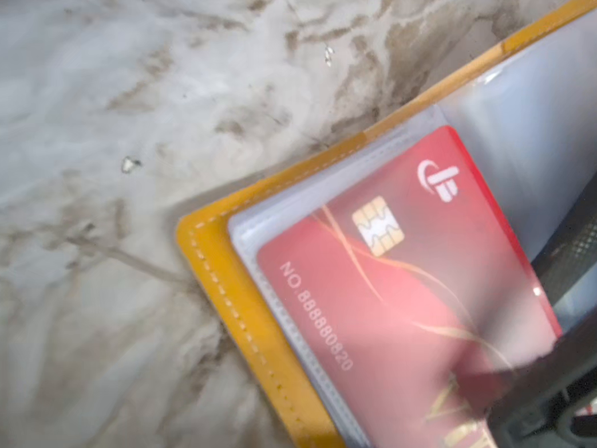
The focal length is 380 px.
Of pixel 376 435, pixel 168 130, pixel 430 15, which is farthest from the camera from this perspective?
pixel 430 15

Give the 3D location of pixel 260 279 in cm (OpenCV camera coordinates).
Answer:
(-0.8, 1.2, 8.7)

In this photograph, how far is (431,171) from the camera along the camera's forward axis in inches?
3.45

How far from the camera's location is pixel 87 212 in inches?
3.77

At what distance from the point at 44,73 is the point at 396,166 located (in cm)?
8.1

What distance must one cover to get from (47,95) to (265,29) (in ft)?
0.18

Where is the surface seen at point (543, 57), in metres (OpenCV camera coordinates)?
(0.065, -0.041, 0.097)

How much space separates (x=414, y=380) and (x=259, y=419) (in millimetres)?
38

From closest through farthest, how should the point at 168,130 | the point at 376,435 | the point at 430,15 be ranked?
1. the point at 376,435
2. the point at 168,130
3. the point at 430,15

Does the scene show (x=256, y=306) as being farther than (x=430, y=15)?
No

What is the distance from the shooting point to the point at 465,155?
88 millimetres

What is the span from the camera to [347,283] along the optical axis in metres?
0.09

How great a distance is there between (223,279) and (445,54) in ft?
0.35

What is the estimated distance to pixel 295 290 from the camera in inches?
3.39

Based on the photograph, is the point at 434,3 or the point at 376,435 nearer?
the point at 376,435

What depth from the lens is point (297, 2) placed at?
0.12 metres

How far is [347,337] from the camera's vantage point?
8.5 centimetres

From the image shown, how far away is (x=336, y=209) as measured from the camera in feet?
0.29

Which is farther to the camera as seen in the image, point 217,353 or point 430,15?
point 430,15

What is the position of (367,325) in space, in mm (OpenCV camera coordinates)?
(16, 22, 86)

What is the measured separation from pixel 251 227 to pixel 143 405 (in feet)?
0.14

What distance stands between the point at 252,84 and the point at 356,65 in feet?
0.11

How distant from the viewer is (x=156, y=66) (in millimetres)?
108
